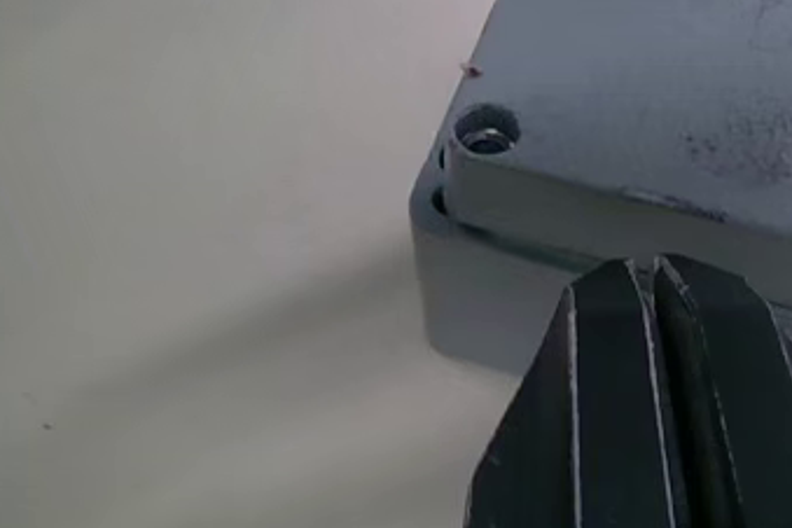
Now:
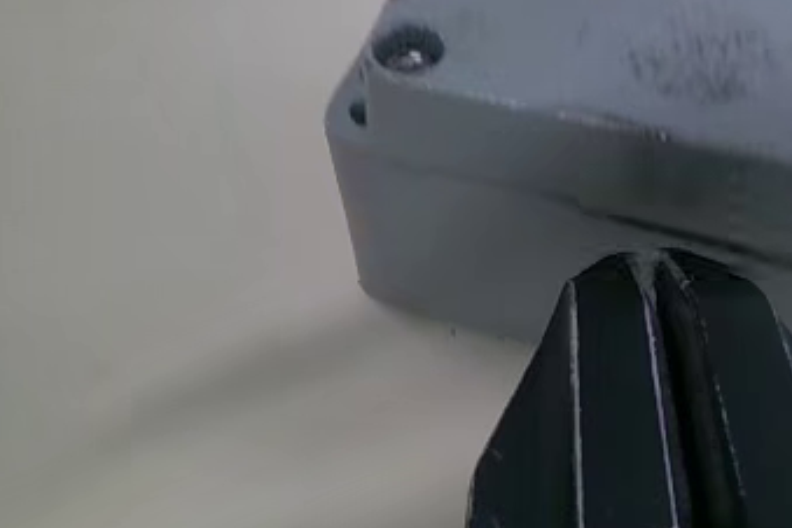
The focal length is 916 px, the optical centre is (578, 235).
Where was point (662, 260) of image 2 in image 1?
on the gripper
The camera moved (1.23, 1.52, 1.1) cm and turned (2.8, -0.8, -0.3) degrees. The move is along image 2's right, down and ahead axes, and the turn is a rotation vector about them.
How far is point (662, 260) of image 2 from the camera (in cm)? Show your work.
Same point in image 1: it moves with the camera, so can't triangulate
Estimated depth ≈ 10.1 cm
